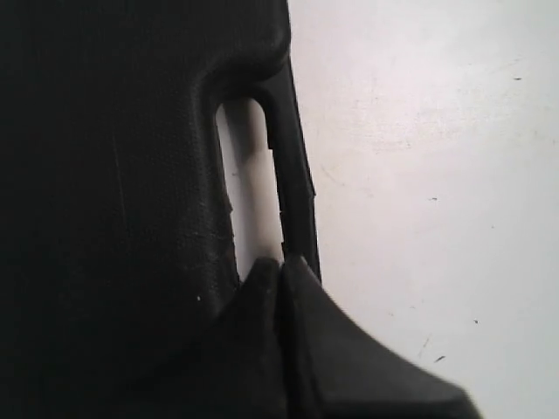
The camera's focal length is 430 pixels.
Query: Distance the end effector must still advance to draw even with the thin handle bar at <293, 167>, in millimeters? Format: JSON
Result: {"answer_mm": 67}
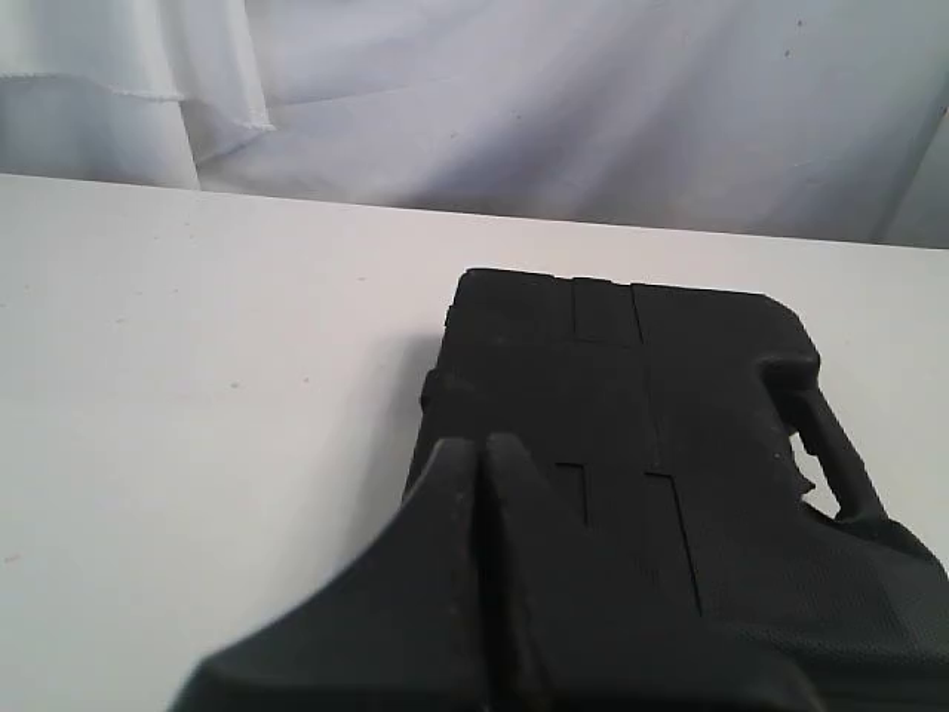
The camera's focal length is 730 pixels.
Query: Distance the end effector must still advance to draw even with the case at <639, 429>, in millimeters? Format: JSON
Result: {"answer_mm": 189}
